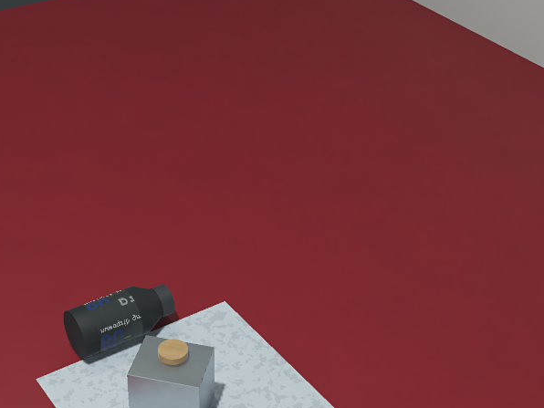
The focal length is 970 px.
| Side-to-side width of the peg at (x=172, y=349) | 2.6 centimeters |
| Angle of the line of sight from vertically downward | 56 degrees |
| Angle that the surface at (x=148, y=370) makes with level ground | 0 degrees |
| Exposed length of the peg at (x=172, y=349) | 0.6 centimeters |
